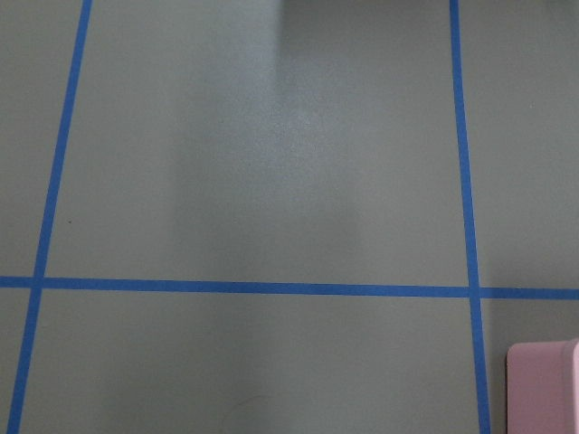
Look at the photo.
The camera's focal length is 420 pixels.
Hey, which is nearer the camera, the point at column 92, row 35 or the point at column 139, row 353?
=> point at column 139, row 353
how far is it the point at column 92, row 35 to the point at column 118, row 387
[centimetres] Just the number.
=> 35.2
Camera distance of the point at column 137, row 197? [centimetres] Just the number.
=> 40.0
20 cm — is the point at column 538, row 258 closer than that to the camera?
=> no
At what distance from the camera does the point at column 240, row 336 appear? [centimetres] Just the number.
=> 37.3
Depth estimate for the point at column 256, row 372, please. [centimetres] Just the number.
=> 36.7
